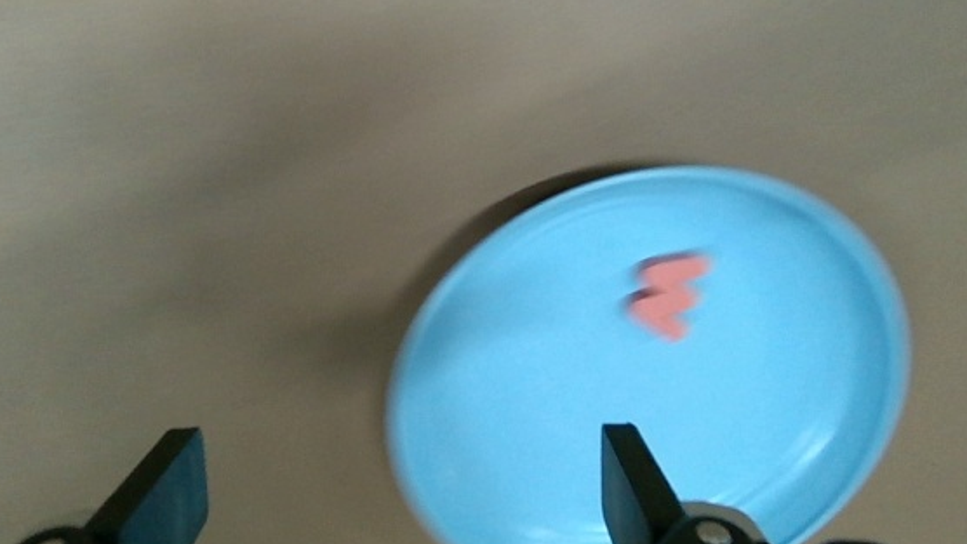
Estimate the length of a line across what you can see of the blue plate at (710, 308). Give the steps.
Real size ≈ 20.1 cm
Edges: (388, 440), (903, 312)
Apparent size = sqrt((903 - 388)^2 + (440 - 312)^2) = 531 px
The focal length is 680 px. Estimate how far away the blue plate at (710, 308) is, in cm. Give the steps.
Distance = focal length * real size / apparent size = 680 * 20.1 / 531 = 25.7 cm
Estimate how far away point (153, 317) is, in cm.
26.0
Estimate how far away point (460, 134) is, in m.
0.243
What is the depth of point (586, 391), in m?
0.273
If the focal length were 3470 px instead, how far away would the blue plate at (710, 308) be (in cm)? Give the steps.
Distance = focal length * real size / apparent size = 3470 * 20.1 / 531 = 131.4 cm
